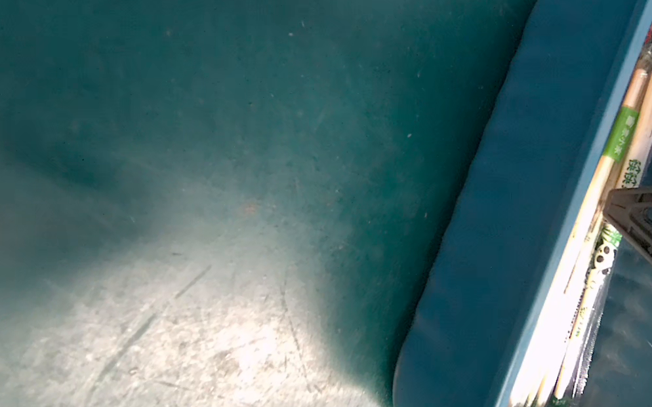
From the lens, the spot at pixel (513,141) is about 0.154 m away.
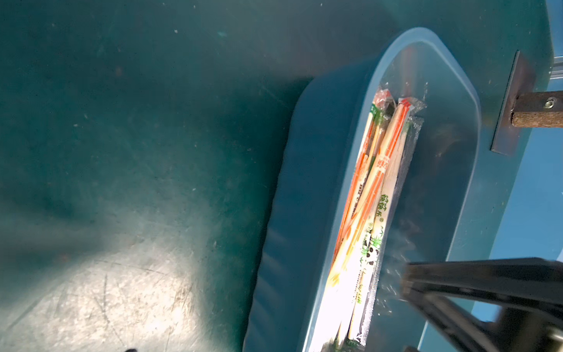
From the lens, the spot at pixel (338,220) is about 0.118 m away.
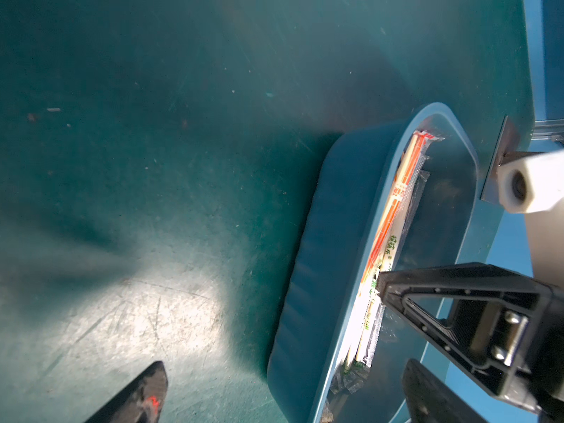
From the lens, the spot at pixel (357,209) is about 0.138 m away.
